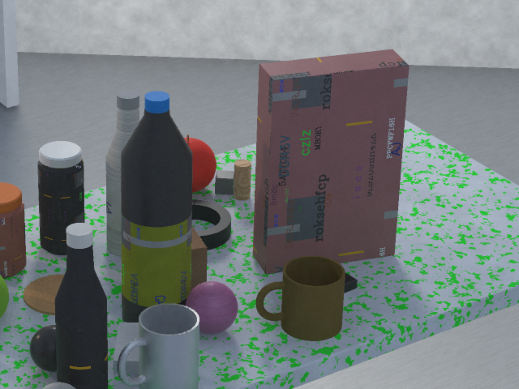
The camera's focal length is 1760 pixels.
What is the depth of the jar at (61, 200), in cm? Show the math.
True size: about 15.5 cm
Edges: (59, 141), (63, 254)
Size in pixels = sqrt((63 - 59)^2 + (254 - 141)^2) = 113 px
Distance = focal length * true size / size in pixels = 1760 * 15.5 / 113 = 241.4 cm
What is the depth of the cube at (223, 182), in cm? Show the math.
True size: about 3.4 cm
Edges: (223, 193), (225, 170)
Size in pixels = sqrt((225 - 223)^2 + (193 - 170)^2) = 23 px
Distance = focal length * true size / size in pixels = 1760 * 3.4 / 23 = 260.2 cm
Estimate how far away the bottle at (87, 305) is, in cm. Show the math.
True size: about 5.8 cm
Edges: (55, 305), (106, 305)
Size in pixels = 106 - 55 = 51 px
Distance = focal length * true size / size in pixels = 1760 * 5.8 / 51 = 200.2 cm
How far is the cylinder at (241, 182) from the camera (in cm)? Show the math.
True size: about 6.0 cm
Edges: (241, 200), (243, 160)
Size in pixels = sqrt((243 - 241)^2 + (200 - 160)^2) = 40 px
Distance = focal length * true size / size in pixels = 1760 * 6.0 / 40 = 264.0 cm
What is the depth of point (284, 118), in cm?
225.6
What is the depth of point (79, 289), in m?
1.995
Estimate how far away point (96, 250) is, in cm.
240.1
